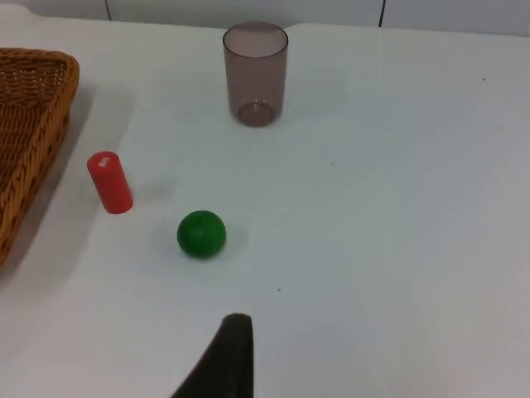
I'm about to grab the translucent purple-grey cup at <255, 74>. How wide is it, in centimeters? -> 6.4 centimeters
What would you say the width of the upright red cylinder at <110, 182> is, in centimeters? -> 2.9 centimeters
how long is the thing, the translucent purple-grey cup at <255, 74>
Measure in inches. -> 4.4 inches
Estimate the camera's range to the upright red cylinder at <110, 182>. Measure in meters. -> 0.464 meters
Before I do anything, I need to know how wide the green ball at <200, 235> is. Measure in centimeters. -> 4.4 centimeters
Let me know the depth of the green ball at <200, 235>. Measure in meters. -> 0.435 meters
